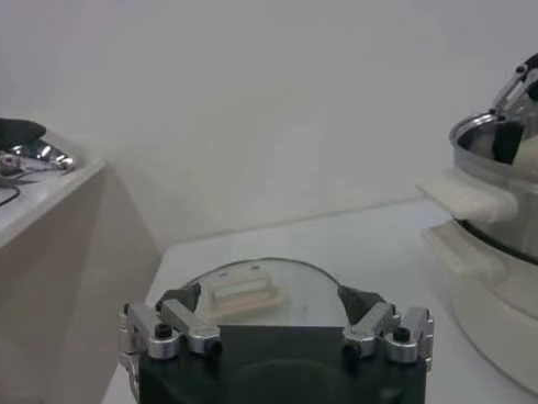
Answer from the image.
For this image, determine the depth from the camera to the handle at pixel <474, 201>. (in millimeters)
Looks like 282mm.

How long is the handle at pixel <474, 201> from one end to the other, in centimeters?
Maybe 7.5cm.

